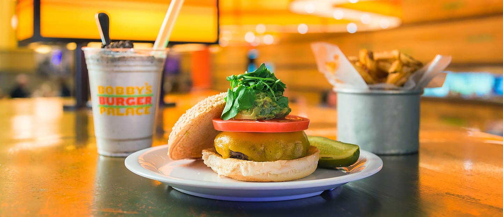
Prompt: How wide is the metal fry bucket from the gripper's point of view?
Response: approx. 4.1 inches

Prompt: How wide is the white plastic cup near (x=124, y=96) from the gripper's point of view?
Response: approx. 3.1 inches

Prompt: Figure out whether the bottom bun or the metal fry bucket is nearer the camera.
Response: the bottom bun

Prompt: Length of the white plastic cup near (x=124, y=96) (longest side)?
Response: approx. 5.0 inches

Prompt: Compute the depth of the white ceramic plate in camera coordinates.
Response: approx. 21.5 inches

Prompt: Along whichever side is longest, how long is the tomato slice?
Response: approx. 3.6 inches

Prompt: Depth to the white plastic cup near (x=124, y=96), please.
Response: approx. 29.4 inches

